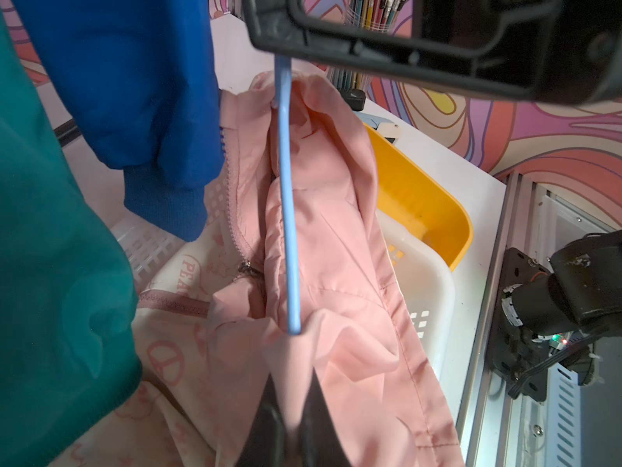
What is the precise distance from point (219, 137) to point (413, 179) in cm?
33.4

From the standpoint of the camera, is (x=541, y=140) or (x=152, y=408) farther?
(x=541, y=140)

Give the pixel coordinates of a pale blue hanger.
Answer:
[287,203]

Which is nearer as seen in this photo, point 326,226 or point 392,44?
point 392,44

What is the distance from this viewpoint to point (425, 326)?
0.233 meters

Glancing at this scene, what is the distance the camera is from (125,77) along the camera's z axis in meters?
0.108

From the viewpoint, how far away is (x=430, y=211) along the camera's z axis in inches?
16.01

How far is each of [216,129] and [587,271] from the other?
14.89 inches

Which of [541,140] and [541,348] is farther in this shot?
[541,140]

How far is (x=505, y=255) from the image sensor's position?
0.440m

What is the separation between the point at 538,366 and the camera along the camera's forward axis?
34.0 centimetres

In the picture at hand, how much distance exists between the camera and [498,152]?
0.566 metres

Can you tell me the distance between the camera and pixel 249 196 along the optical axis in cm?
14.1

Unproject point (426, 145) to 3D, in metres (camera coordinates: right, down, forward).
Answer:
(0.224, -0.162, 0.535)

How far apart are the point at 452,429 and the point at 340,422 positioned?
0.123m

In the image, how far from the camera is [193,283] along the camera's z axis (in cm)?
21.2

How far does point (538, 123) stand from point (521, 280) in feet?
0.923

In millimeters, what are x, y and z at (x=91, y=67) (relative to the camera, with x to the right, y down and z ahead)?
(-94, -66, 102)
